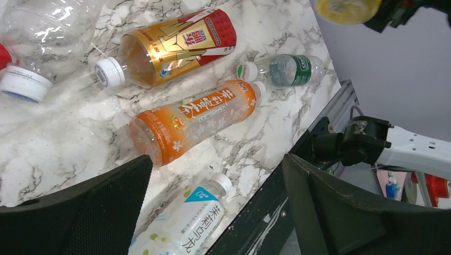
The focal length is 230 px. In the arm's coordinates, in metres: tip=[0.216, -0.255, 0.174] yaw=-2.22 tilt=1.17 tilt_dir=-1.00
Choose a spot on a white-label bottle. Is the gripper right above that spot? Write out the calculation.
White-label bottle: at (181, 223)
Spot straight below the gripper: (133, 163)
Error right in the picture ≈ 0.037 m
Error up in the picture ≈ -0.065 m
Picture right, in the arm's axes = (cos(yaw), sin(yaw)) = (cos(-2.22), sin(-2.22)) = (-0.605, -0.797)
Picture up, in the arm's axes = (-sin(yaw), cos(yaw)) = (0.797, -0.605)
Move = error right * picture right + error up * picture up = 0.037 * (-0.605, -0.797) + (-0.065) * (0.797, -0.605) = (-0.074, 0.010) m
Goal = tip + move = (0.216, -0.255) + (-0.074, 0.010) = (0.142, -0.245) m
Length of the move = sqrt((-0.074)^2 + 0.010^2) = 0.075 m
Lined up (within 0.02 m)? 0.075 >= 0.02, so no
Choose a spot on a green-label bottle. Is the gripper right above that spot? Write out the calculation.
Green-label bottle: at (287, 69)
Spot straight below the gripper: (133, 163)
Error right in the picture ≈ 0.241 m
Error up in the picture ≈ 0.168 m
Picture right, in the arm's axes = (cos(yaw), sin(yaw)) = (cos(-2.22), sin(-2.22)) = (-0.605, -0.797)
Picture up, in the arm's axes = (-sin(yaw), cos(yaw)) = (0.797, -0.605)
Move = error right * picture right + error up * picture up = 0.241 * (-0.605, -0.797) + 0.168 * (0.797, -0.605) = (-0.012, -0.294) m
Goal = tip + move = (0.216, -0.255) + (-0.012, -0.294) = (0.204, -0.549) m
Length of the move = sqrt((-0.012)^2 + (-0.294)^2) = 0.294 m
Lined up (within 0.02 m)? 0.294 >= 0.02, so no
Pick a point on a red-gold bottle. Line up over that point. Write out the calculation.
Red-gold bottle: at (176, 44)
Spot straight below the gripper: (133, 163)
Error right in the picture ≈ 0.017 m
Error up in the picture ≈ 0.131 m
Picture right, in the arm's axes = (cos(yaw), sin(yaw)) = (cos(-2.22), sin(-2.22)) = (-0.605, -0.797)
Picture up, in the arm's axes = (-sin(yaw), cos(yaw)) = (0.797, -0.605)
Move = error right * picture right + error up * picture up = 0.017 * (-0.605, -0.797) + 0.131 * (0.797, -0.605) = (0.094, -0.093) m
Goal = tip + move = (0.216, -0.255) + (0.094, -0.093) = (0.310, -0.348) m
Length of the move = sqrt(0.094^2 + (-0.093)^2) = 0.132 m
Lined up before moving (within 0.02 m)? 0.132 >= 0.02, so no
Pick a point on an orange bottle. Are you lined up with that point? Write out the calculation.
Orange bottle: at (197, 119)
Spot straight below the gripper: (133, 163)
Error right in the picture ≈ 0.049 m
Error up in the picture ≈ 0.050 m
Picture right, in the arm's axes = (cos(yaw), sin(yaw)) = (cos(-2.22), sin(-2.22)) = (-0.605, -0.797)
Picture up, in the arm's axes = (-sin(yaw), cos(yaw)) = (0.797, -0.605)
Move = error right * picture right + error up * picture up = 0.049 * (-0.605, -0.797) + 0.050 * (0.797, -0.605) = (0.010, -0.069) m
Goal = tip + move = (0.216, -0.255) + (0.010, -0.069) = (0.226, -0.324) m
Length of the move = sqrt(0.010^2 + (-0.069)^2) = 0.070 m
Lined up (within 0.02 m)? 0.070 >= 0.02, so no
